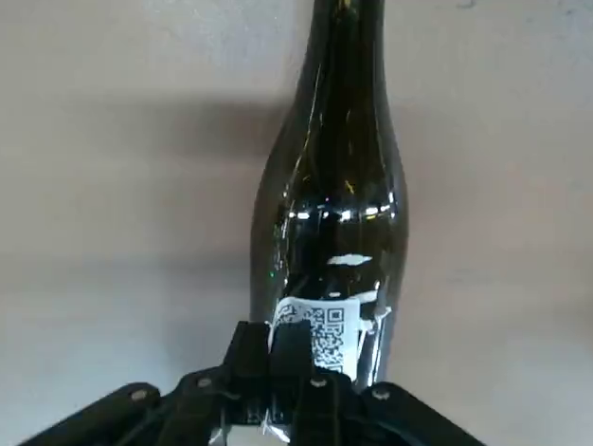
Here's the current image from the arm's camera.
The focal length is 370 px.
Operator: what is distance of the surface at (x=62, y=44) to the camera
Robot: approximately 0.19 metres
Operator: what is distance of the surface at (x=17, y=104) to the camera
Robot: approximately 0.20 metres
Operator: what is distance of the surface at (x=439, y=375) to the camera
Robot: approximately 0.31 metres
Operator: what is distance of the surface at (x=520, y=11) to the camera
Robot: approximately 0.21 metres
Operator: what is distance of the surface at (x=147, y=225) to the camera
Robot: approximately 0.23 metres
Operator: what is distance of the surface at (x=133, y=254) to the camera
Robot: approximately 0.24 metres
